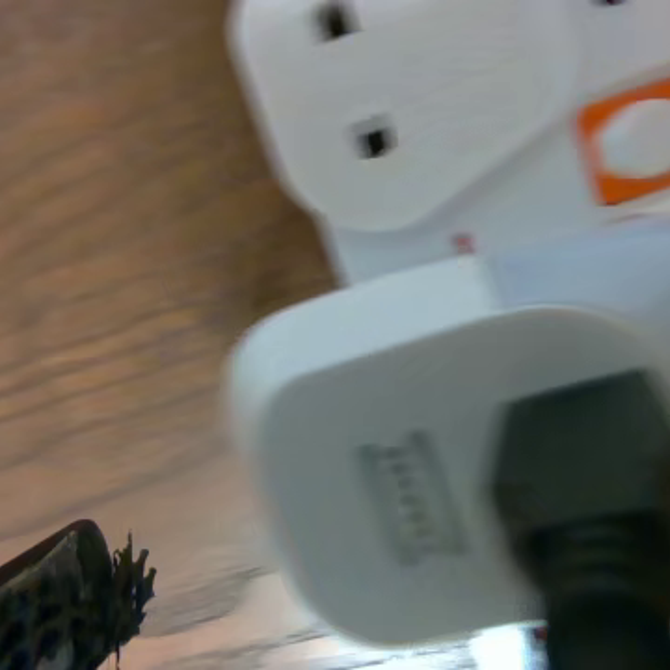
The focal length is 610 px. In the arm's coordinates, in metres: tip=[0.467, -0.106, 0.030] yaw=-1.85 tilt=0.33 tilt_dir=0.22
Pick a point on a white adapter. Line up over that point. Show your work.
White adapter: at (380, 375)
Going straight down, the gripper lands at: (391, 553)
Gap right in the picture ≈ 0.002 m
Gap up in the picture ≈ 0.034 m
Picture right, in the arm's axes = (cos(yaw), sin(yaw)) = (cos(-1.85), sin(-1.85)) = (-0.276, -0.961)
Picture up, in the arm's axes = (-sin(yaw), cos(yaw)) = (0.961, -0.276)
Move = gap right × picture right + gap up × picture up = 0.002 × (-0.276, -0.961) + 0.034 × (0.961, -0.276) = (0.032, -0.011) m
Goal = tip + move = (0.467, -0.106) + (0.032, -0.011) = (0.499, -0.117) m
Length of the move = √(0.032² + (-0.011)²) = 0.034 m
Lined up to begin with (within 0.02 m)? 0.034 ≥ 0.02, so no
